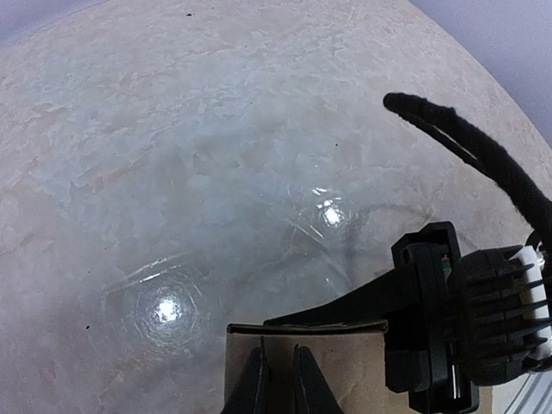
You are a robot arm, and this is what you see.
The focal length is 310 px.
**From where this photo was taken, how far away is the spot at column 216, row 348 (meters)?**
0.186

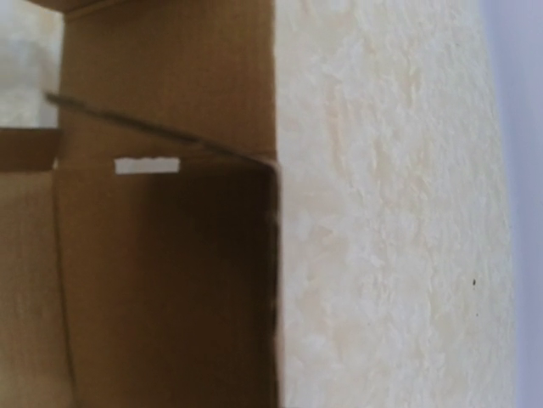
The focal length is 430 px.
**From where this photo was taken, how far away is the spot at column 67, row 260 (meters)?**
0.170

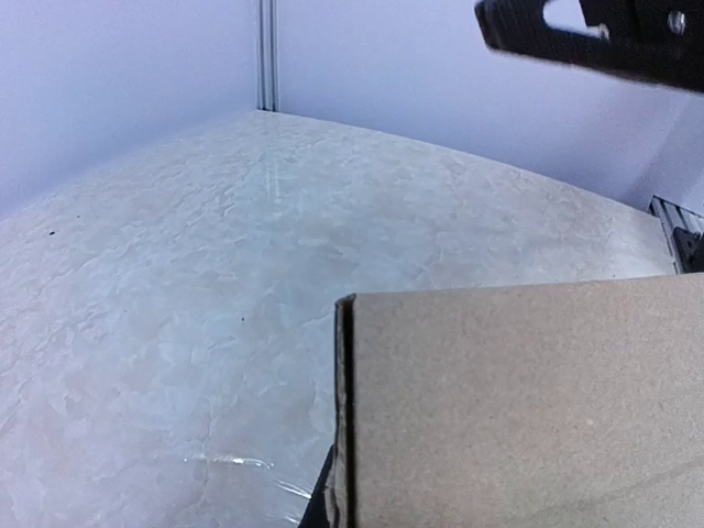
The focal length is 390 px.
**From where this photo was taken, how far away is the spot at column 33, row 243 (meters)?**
0.308

